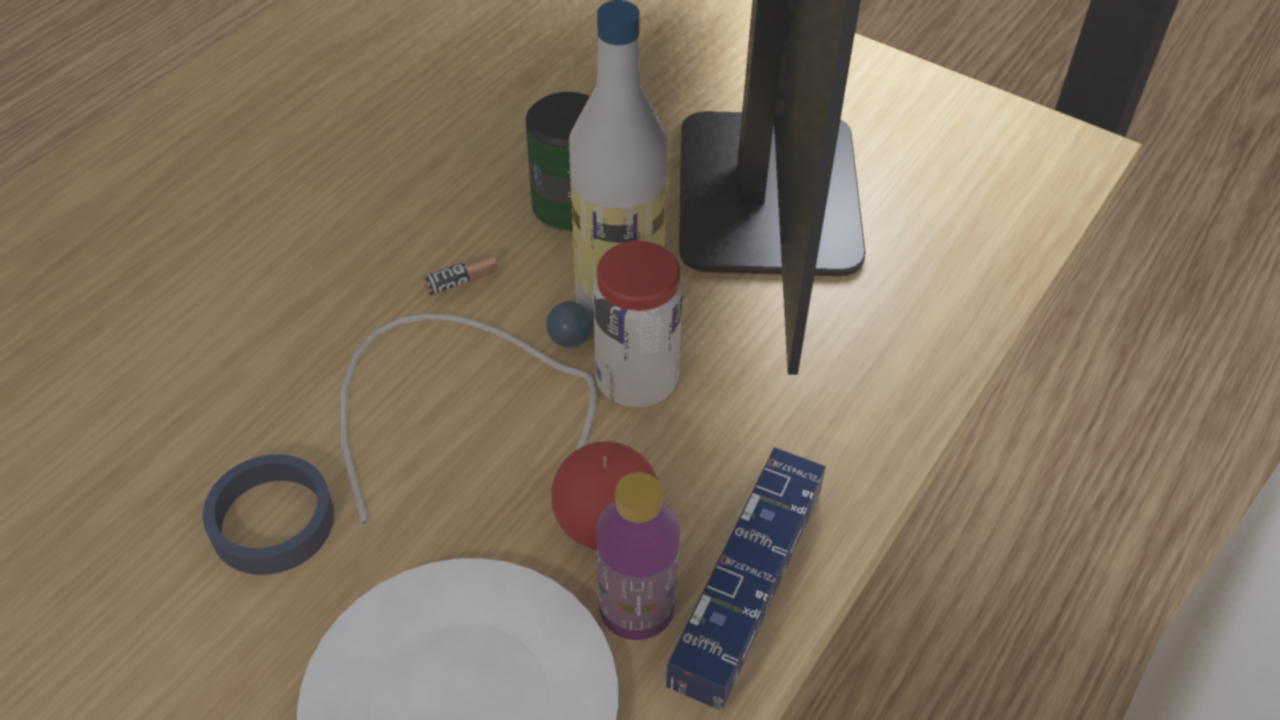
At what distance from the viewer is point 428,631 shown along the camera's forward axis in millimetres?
903

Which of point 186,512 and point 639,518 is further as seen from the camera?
point 186,512

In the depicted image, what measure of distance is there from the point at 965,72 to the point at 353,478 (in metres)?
1.937

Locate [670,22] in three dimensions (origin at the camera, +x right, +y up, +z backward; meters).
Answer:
(0.033, 0.370, -1.386)

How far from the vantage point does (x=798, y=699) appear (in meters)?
1.690

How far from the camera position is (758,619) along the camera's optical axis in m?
0.886

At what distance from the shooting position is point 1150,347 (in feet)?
6.883

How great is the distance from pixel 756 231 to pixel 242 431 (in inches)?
19.05

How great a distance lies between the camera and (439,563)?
924 millimetres

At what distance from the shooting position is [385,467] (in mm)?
1000

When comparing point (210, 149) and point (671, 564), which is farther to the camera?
point (210, 149)

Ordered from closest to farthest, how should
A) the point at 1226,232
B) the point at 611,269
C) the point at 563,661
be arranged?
the point at 563,661 < the point at 611,269 < the point at 1226,232

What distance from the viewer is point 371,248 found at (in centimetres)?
115.7

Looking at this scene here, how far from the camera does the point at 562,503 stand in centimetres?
91.4

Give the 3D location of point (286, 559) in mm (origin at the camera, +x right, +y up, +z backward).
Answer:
(-260, -147, -929)

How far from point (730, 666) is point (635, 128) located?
0.393 metres

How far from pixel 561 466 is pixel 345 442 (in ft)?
0.637
